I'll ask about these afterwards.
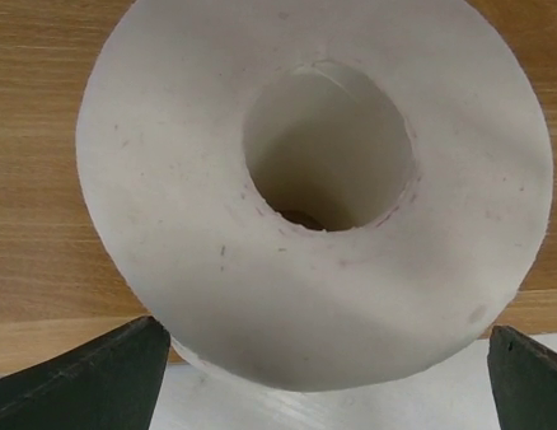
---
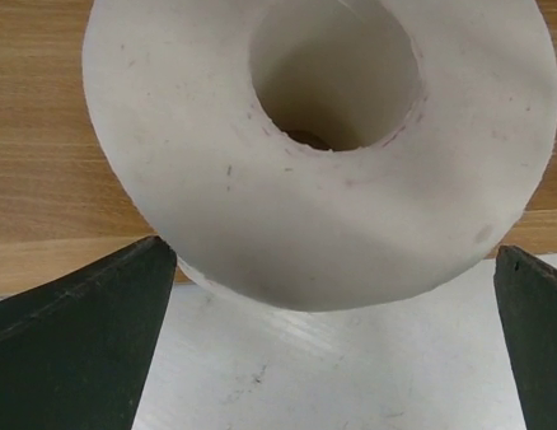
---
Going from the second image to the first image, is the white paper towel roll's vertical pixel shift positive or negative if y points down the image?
Positive.
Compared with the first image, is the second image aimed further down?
Yes.
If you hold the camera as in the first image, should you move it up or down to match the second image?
Down.
